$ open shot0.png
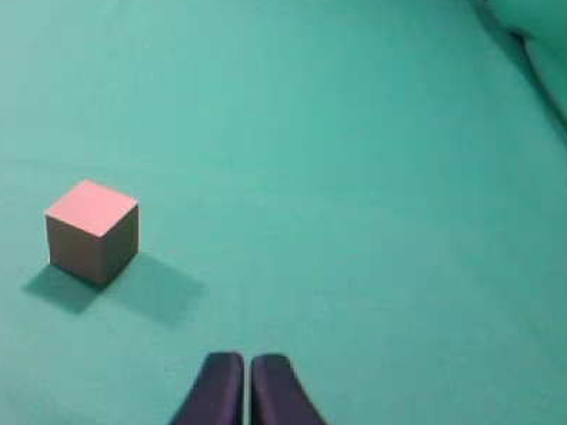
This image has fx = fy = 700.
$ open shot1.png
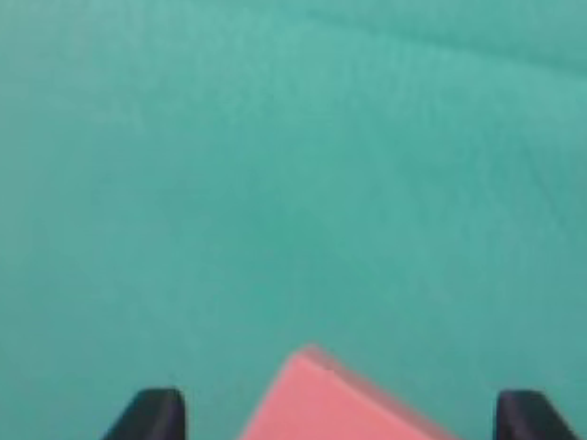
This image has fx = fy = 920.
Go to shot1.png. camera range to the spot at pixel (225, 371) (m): 0.16
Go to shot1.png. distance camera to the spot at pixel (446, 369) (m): 0.15
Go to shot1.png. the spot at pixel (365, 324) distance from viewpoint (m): 0.16
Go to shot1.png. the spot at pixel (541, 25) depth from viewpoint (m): 0.16
